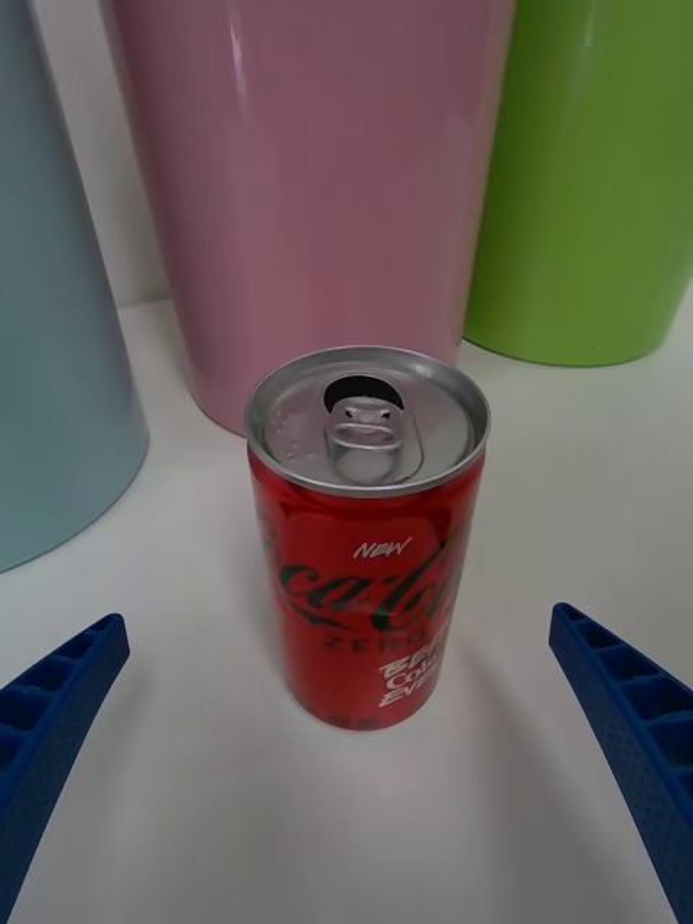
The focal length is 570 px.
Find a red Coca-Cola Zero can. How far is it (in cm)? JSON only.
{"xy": [367, 539], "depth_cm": 10.9}
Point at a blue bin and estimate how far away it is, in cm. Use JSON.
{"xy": [51, 305], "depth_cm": 18.5}
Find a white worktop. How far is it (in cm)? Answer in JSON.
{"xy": [576, 477], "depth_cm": 25.2}
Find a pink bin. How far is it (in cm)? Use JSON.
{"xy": [302, 186], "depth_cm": 19.1}
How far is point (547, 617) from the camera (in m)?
0.196
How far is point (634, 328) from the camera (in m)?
0.306
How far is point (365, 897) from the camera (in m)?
0.135
